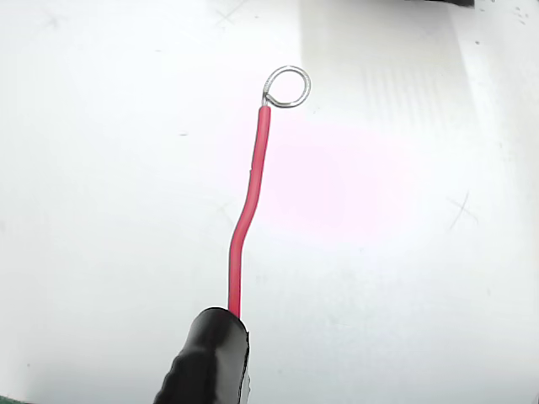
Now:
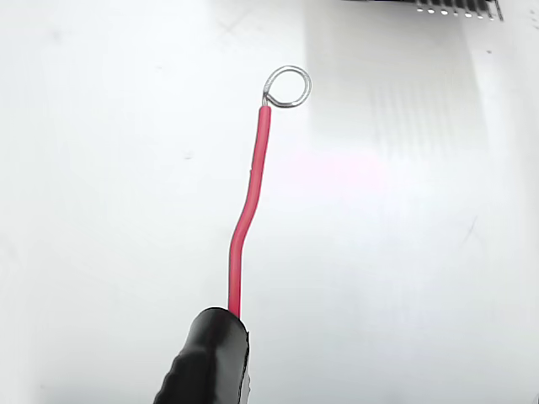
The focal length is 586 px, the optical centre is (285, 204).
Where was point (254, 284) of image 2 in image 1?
[252, 258]
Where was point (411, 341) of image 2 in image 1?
[411, 314]
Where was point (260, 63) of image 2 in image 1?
[255, 49]
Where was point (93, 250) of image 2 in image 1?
[87, 226]
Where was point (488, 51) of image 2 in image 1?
[477, 42]
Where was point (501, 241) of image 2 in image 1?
[496, 218]
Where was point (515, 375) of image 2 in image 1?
[517, 349]
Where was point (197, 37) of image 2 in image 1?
[193, 25]
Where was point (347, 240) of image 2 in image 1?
[344, 215]
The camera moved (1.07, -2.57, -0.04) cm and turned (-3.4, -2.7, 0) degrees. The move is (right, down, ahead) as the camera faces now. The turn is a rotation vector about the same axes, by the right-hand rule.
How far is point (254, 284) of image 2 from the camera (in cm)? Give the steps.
Match in image 1: (252, 258)
Lens distortion: small
Without the rotation = (252, 258) rotated by (3.4, 2.7, 0) degrees = (280, 223)
Disparity in y = 223 - 284 = -61 px
Pixels from centre = 223 - 204 = 19 px
Depth = (focal length × move down - pixels from centre × move ahead) / disparity = (586 × (-2.57) - 19 × (-0.04)) / (-61) = (-1506.02 - (-0.76)) / (-61) = -1505.26 / (-61) = 24.7 cm
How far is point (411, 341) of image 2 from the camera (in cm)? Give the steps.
Match in image 1: (411, 314)
Lens distortion: too large to triangulate
Depth by eye ≈ 23.5 cm
